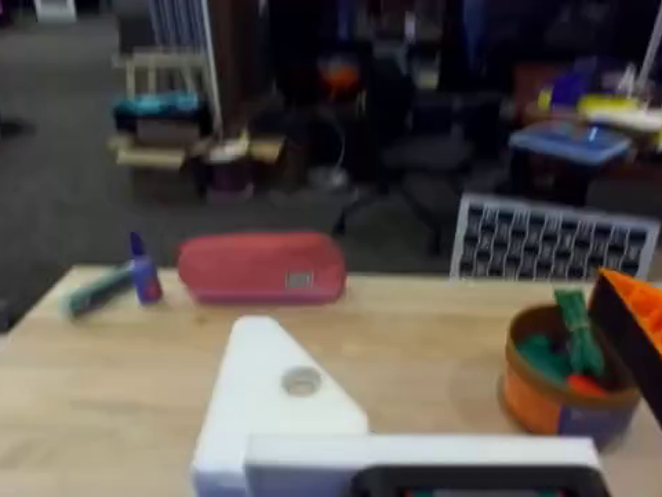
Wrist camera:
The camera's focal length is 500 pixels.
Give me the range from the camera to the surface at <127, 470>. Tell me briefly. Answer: In camera coordinates, the surface at <127, 470> has a depth of 52 cm.
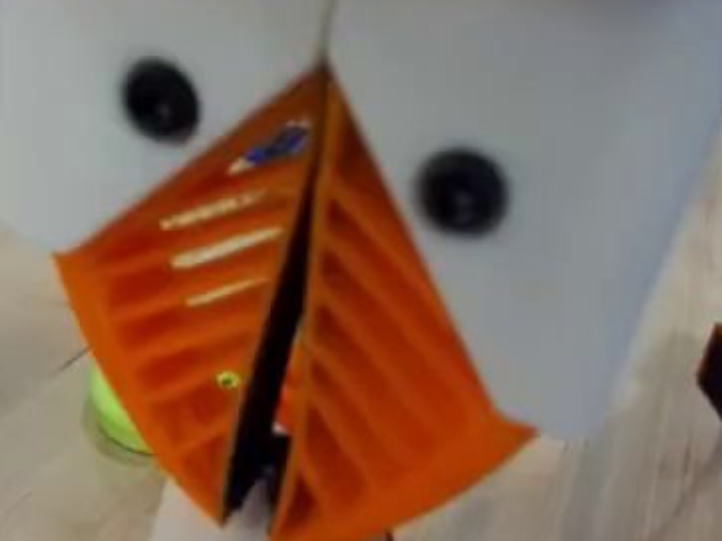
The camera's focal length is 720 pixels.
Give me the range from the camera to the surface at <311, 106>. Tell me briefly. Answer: In camera coordinates, the surface at <311, 106> has a depth of 11 cm.
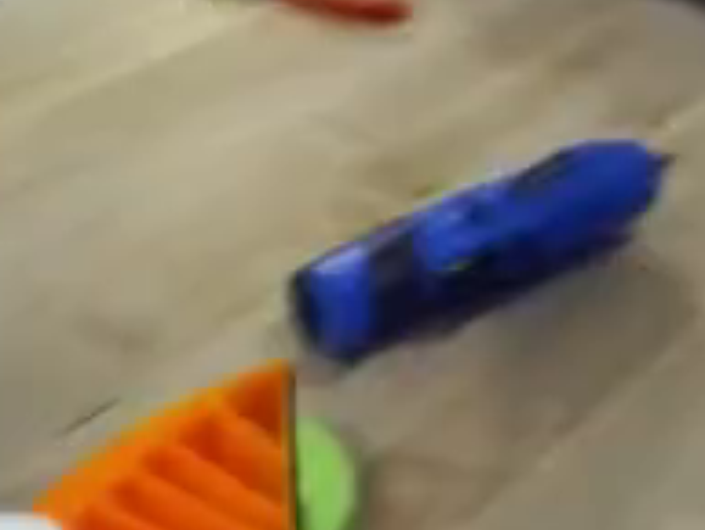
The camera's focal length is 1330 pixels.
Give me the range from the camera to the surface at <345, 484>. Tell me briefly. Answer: In camera coordinates, the surface at <345, 484> has a depth of 46 cm.
